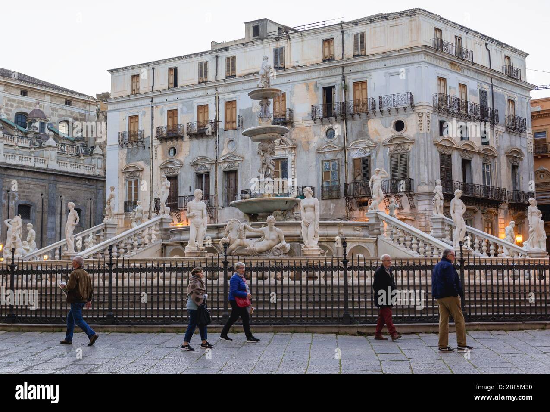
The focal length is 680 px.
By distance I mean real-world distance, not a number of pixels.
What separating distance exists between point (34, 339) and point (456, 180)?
92.0ft

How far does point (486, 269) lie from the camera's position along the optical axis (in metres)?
14.0

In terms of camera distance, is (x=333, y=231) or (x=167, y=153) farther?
(x=167, y=153)

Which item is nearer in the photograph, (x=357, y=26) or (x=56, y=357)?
(x=56, y=357)

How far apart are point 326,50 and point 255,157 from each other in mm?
7357

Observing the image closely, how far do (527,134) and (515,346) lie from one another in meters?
33.4

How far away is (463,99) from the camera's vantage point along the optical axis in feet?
125

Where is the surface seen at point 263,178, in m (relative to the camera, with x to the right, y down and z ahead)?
(-0.40, -0.95, 23.26)

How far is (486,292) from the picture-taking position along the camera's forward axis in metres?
13.8

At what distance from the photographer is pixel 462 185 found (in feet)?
121

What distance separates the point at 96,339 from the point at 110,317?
1.88 meters

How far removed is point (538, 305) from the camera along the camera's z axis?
49.7ft

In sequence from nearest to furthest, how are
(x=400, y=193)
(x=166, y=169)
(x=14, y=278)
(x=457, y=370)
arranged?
1. (x=457, y=370)
2. (x=14, y=278)
3. (x=400, y=193)
4. (x=166, y=169)

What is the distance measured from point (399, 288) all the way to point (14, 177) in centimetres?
3290

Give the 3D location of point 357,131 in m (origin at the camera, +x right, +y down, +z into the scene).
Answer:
(4.53, -4.09, 37.35)

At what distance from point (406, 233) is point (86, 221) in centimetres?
2887

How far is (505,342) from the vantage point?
38.9 ft

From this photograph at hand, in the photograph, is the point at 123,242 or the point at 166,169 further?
the point at 166,169

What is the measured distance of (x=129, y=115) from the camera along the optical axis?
44295 millimetres

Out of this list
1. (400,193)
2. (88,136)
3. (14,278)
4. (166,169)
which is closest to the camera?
(14,278)

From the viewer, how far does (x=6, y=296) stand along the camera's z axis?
15.2m

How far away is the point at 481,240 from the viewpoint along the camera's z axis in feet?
96.5

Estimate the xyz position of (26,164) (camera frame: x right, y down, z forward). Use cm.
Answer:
(-1543, -260, 4244)
